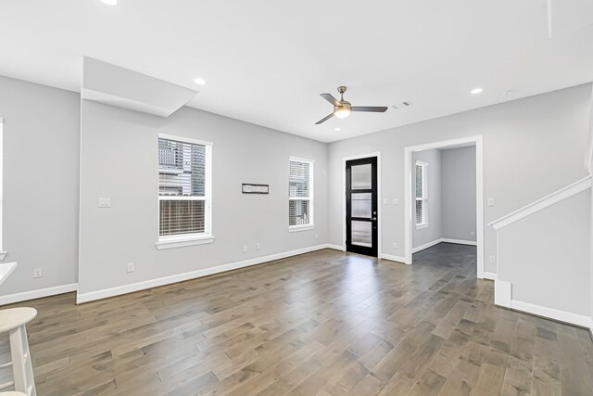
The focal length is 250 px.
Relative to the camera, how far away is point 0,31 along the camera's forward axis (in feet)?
7.63

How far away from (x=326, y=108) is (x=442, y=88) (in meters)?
1.72

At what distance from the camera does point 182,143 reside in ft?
14.1

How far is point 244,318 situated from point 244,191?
8.73ft

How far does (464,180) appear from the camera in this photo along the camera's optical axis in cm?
722

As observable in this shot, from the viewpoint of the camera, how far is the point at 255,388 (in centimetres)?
179

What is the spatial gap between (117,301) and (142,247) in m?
0.78

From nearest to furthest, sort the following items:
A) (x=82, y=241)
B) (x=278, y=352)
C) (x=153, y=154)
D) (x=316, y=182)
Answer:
(x=278, y=352)
(x=82, y=241)
(x=153, y=154)
(x=316, y=182)

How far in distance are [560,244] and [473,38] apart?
2.40m

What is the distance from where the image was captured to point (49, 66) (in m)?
2.94

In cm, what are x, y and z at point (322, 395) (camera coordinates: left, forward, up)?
(-18, 172, -136)

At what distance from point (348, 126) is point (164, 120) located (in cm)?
349

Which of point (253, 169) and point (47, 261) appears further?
point (253, 169)

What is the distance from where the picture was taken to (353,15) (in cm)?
215

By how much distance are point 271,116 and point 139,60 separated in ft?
7.55

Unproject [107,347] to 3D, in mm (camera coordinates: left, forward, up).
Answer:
(1724, 2281, -1364)

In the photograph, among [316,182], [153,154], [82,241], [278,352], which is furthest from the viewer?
[316,182]

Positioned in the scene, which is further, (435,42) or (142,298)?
(142,298)

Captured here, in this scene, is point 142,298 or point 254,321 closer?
point 254,321

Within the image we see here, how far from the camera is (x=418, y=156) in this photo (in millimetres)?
6598

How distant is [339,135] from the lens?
6086 mm

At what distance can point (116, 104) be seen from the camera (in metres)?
3.42

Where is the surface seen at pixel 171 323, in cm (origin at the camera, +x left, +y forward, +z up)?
(136, 273, -137)
